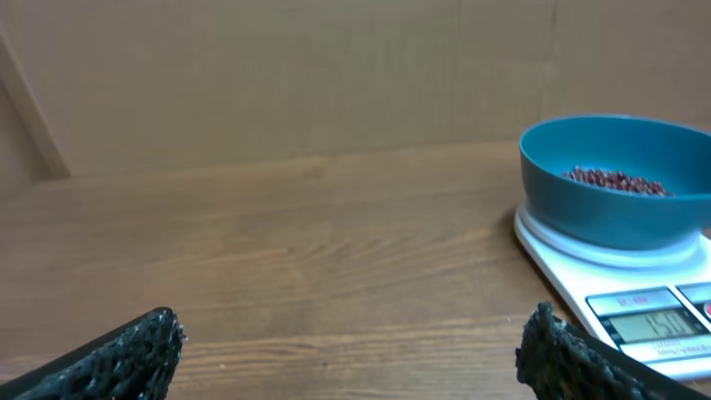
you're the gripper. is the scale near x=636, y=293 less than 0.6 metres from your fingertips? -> yes
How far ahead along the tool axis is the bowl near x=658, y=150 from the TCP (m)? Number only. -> 0.266
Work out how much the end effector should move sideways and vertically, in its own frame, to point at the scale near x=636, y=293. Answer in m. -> right 0.216, down 0.113
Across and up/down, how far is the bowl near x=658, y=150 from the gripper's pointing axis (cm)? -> right 29.6, down 3.7
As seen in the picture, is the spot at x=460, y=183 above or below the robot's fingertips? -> above
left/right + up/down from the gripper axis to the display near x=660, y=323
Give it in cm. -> right 21.7, down 11.9
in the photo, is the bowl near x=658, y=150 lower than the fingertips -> no
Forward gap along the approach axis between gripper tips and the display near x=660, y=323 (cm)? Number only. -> 12.0
